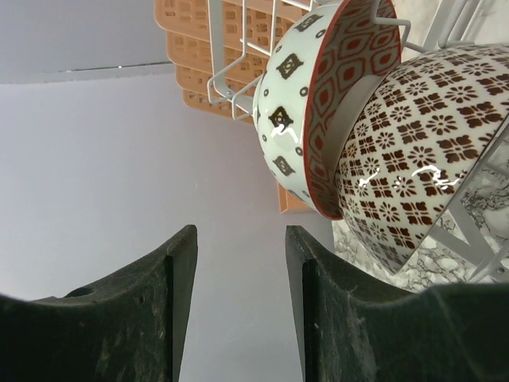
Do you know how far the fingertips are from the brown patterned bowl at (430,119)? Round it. about 9 centimeters
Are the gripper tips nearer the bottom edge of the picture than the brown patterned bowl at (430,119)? yes
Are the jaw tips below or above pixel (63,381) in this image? above
